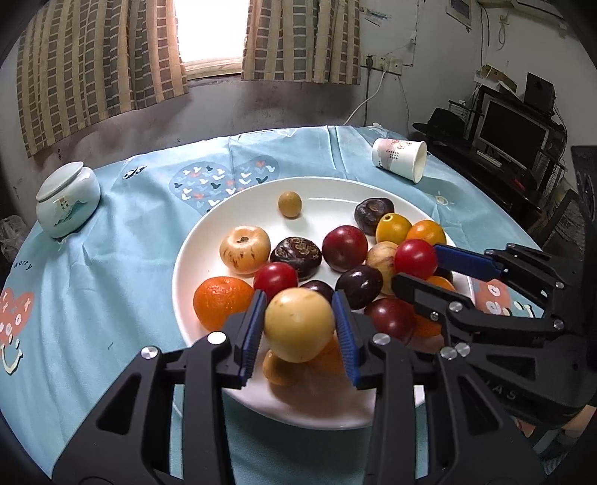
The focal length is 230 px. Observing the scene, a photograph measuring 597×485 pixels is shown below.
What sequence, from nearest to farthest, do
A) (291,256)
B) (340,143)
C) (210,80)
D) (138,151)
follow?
1. (291,256)
2. (340,143)
3. (210,80)
4. (138,151)

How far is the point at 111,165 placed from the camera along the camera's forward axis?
378 millimetres

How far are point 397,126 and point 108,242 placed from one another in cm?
127.0

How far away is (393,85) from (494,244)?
1027mm

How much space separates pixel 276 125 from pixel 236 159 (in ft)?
2.14

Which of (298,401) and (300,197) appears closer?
(298,401)

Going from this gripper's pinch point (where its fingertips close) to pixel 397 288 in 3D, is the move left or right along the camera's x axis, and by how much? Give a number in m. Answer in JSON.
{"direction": "right", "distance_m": 0.062}

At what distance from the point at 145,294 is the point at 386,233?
22.7cm

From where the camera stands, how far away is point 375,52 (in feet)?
2.48

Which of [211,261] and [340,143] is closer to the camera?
[211,261]

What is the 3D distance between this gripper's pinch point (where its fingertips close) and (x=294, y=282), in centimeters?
3.1

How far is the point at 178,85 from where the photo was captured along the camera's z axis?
61.6cm

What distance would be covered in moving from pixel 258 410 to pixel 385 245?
14.5 centimetres

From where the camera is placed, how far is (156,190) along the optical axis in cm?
28.8

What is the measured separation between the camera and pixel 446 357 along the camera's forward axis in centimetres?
6.1

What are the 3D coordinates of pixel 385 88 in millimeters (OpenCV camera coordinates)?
(423, -720, 885)

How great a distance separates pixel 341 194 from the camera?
268 millimetres

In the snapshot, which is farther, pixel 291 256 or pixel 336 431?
pixel 291 256

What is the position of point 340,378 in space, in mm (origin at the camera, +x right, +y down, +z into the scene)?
(28, 94, 130)

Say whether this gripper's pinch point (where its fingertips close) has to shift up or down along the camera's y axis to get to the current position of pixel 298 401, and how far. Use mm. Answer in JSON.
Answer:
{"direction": "down", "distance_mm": 63}

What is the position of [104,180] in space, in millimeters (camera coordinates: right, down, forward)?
(-385, -112, 325)

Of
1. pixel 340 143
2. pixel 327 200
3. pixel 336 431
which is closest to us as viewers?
pixel 336 431

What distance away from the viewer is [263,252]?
7.18 inches

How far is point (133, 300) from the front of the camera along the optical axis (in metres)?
0.16

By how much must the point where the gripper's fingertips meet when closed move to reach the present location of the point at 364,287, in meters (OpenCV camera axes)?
(0.044, -0.001, 0.014)

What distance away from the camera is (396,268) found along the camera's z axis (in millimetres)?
145

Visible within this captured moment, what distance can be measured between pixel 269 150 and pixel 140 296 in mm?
312
